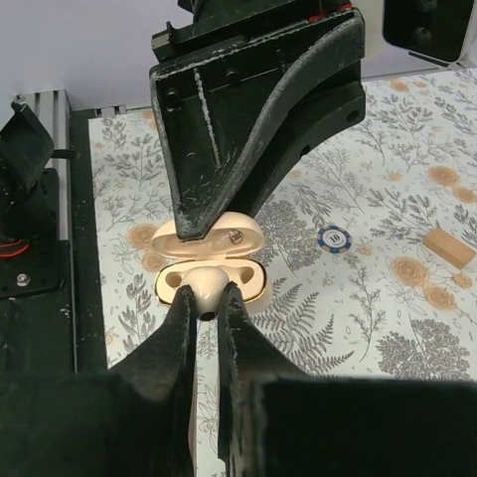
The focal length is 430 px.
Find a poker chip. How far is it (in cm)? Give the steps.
Location: (334, 238)
Edges: (318, 238), (351, 238)
Size in the image = 351 − 318 = 33 px
True size ≈ 3.8 cm
Depth = focal length × true size ÷ size in the image = 430 × 3.8 ÷ 33 = 49.5 cm
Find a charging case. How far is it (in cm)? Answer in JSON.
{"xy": [234, 238], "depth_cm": 19.5}
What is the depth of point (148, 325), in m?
0.43
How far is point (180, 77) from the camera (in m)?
0.20
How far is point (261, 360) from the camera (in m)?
0.08
